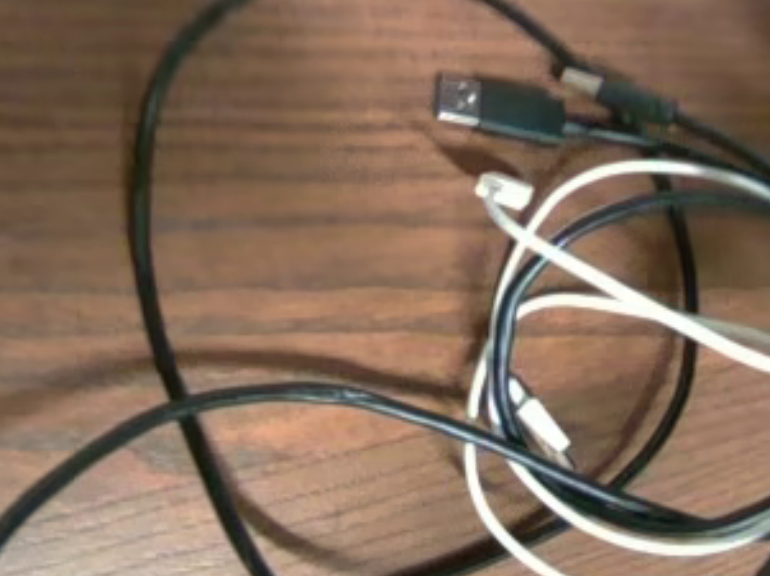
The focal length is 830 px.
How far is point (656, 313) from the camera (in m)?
0.233
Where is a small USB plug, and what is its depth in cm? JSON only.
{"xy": [512, 108], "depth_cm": 24.6}
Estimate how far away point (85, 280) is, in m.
0.198
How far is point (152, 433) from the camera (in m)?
0.203
